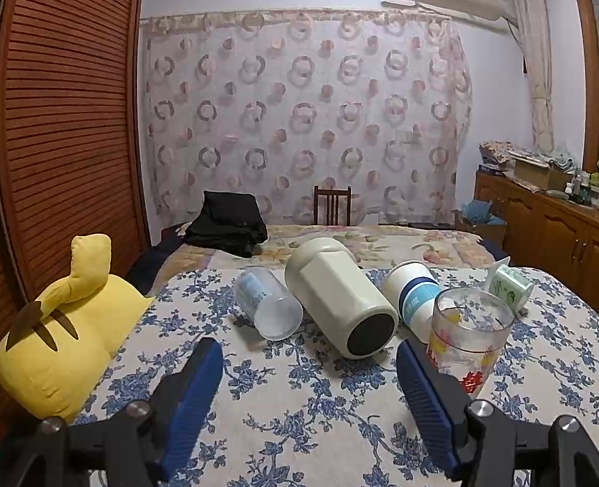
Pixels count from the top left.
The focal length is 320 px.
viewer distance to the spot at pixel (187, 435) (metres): 0.07
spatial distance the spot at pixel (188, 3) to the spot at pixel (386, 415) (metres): 2.45
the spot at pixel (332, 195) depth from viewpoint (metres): 2.14
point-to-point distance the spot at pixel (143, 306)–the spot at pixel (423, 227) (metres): 1.92
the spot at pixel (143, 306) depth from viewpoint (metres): 0.64
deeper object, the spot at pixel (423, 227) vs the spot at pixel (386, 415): spot at pixel (423, 227)
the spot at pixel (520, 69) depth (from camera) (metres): 1.76
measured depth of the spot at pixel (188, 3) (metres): 1.67
